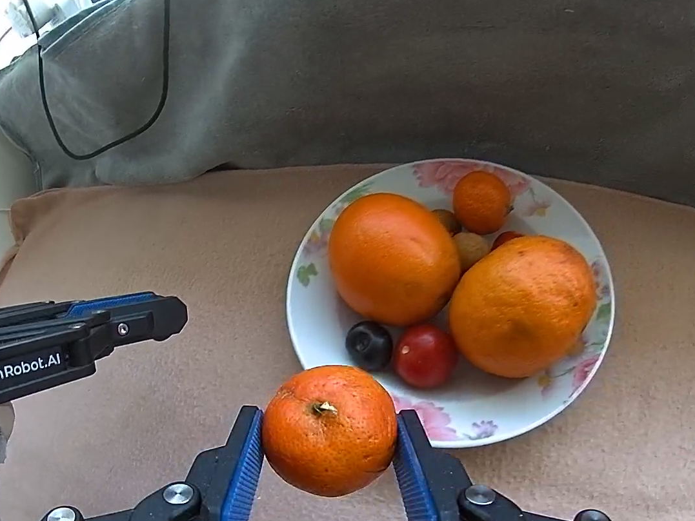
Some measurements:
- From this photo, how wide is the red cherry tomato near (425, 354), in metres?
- 0.031 metres
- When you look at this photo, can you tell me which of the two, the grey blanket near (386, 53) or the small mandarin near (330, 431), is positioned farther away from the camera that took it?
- the grey blanket
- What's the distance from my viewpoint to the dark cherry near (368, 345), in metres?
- 0.193 metres
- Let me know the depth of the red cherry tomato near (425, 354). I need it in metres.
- 0.181 metres
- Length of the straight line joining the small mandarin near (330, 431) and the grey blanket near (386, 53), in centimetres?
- 19.4 centimetres
